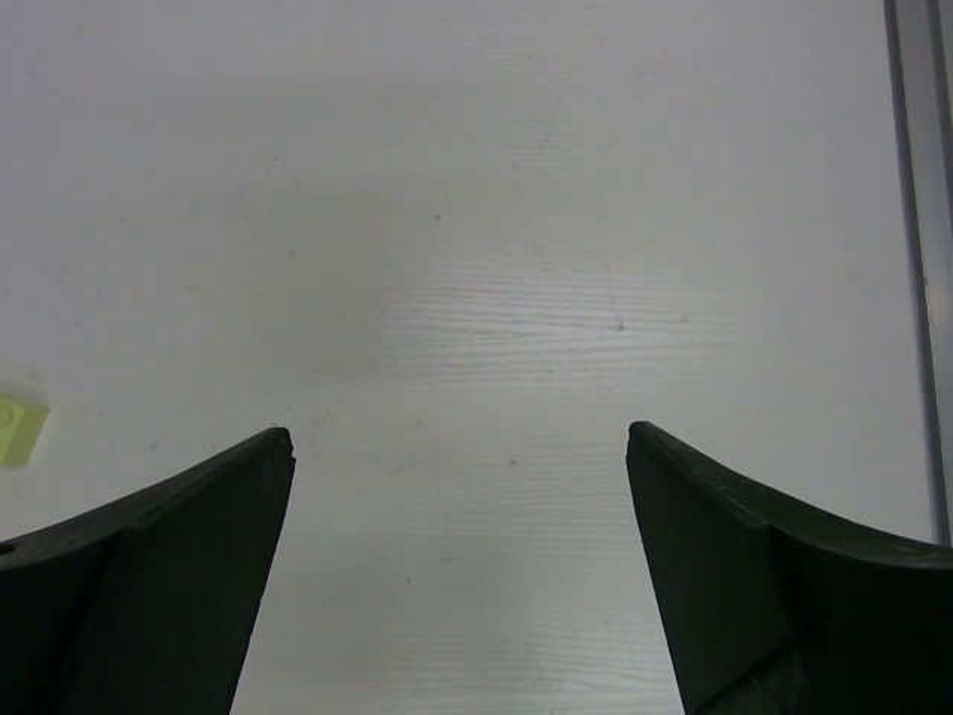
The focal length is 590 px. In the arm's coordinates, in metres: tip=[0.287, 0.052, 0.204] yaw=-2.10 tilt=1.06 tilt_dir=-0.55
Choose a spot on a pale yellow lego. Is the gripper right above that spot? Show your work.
Pale yellow lego: at (21, 417)
Going straight down, the gripper lands at: (461, 455)
Offset right in the image ~ -0.230 m
Offset up in the image ~ 0.022 m
Image right, in the arm's axes = (cos(yaw), sin(yaw)) = (cos(-2.10), sin(-2.10)) = (-0.505, -0.863)
Image up, in the arm's axes = (-sin(yaw), cos(yaw)) = (0.863, -0.505)
Move = offset right * image right + offset up * image up = -0.230 * (-0.505, -0.863) + 0.022 * (0.863, -0.505) = (0.135, 0.187) m
Target = tip + move = (0.287, 0.052) + (0.135, 0.187) = (0.422, 0.239) m
Length of the move = sqrt(0.135**2 + 0.187**2) = 0.231 m
Lined up (within 0.02 m)? 0.231 >= 0.02, so no
